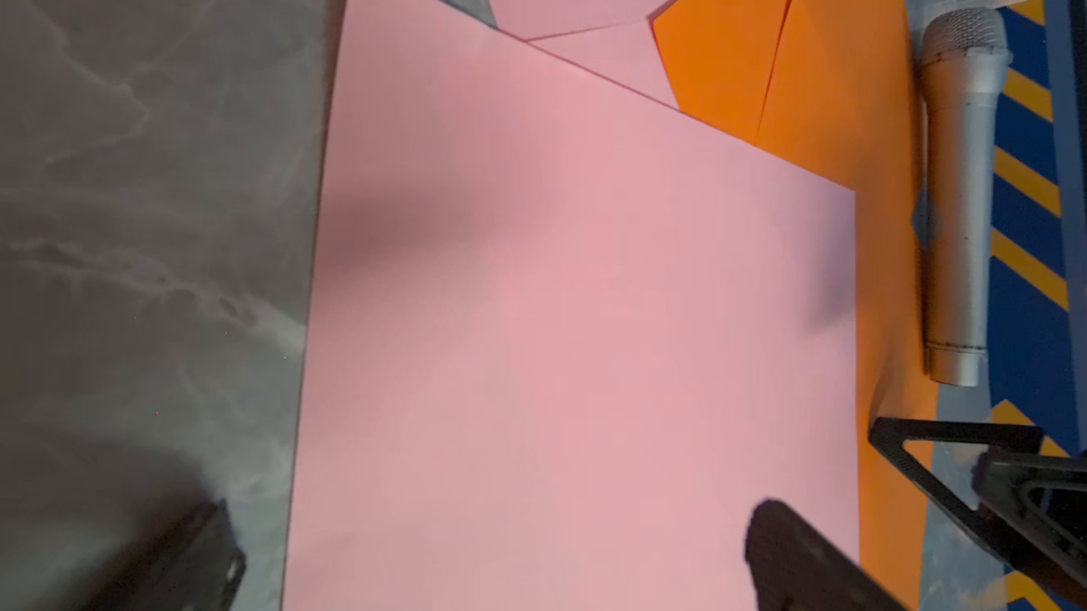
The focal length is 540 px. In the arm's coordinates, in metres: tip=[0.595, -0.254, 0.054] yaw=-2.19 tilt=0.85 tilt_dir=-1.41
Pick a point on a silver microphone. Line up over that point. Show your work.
Silver microphone: at (956, 192)
Going straight down, the gripper lands at: (403, 480)
Error right in the image ≈ 0.411 m
Error up in the image ≈ 0.092 m
Image right, in the arm's axes = (cos(yaw), sin(yaw)) = (cos(-2.19), sin(-2.19)) = (-0.580, -0.814)
Image up, in the arm's axes = (-sin(yaw), cos(yaw)) = (0.814, -0.580)
Move = error right · image right + error up · image up = 0.411 · (-0.580, -0.814) + 0.092 · (0.814, -0.580) = (-0.163, -0.388) m
Goal = tip + move = (0.595, -0.254) + (-0.163, -0.388) = (0.432, -0.642) m
Distance to move = √((-0.163)² + (-0.388)²) = 0.421 m
Lined up before moving (within 0.02 m)? 0.421 ≥ 0.02, so no
